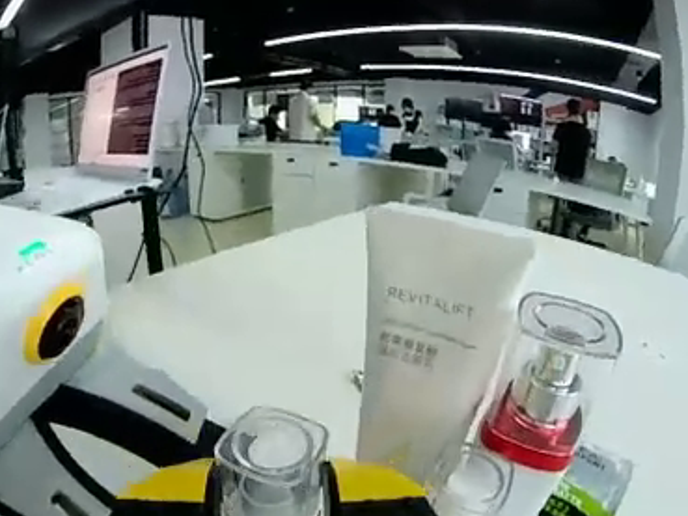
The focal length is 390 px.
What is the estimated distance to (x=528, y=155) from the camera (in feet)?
13.74

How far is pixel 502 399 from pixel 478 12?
4.84 meters

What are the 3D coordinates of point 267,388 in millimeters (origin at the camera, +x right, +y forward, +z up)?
(-65, 327, -114)

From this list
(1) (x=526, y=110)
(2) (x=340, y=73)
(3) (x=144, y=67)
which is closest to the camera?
(3) (x=144, y=67)

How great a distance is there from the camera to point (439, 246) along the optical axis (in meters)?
0.13

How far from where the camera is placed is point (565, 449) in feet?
0.35

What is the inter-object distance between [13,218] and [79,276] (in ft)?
0.09

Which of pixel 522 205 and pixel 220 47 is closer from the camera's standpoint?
pixel 522 205

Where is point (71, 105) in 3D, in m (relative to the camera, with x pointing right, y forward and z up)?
(-3.535, 4.114, 2.185)

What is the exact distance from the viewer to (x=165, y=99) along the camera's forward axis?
556 millimetres

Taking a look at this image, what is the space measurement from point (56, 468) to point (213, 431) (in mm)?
72

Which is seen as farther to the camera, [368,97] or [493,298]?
[368,97]

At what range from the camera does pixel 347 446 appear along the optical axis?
10.57 inches

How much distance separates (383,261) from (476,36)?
5.38 metres

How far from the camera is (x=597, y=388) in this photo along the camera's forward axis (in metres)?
0.34

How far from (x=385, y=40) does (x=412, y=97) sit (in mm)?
916

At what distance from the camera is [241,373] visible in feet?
1.13

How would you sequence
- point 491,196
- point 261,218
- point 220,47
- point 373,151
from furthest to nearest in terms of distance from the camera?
point 220,47, point 261,218, point 373,151, point 491,196

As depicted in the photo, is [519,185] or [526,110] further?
[526,110]

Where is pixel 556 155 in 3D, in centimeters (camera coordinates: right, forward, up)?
(207.6, 333.1, 99.8)

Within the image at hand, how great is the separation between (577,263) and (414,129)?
16.024ft

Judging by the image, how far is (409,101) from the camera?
5205 mm

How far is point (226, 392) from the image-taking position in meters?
0.32
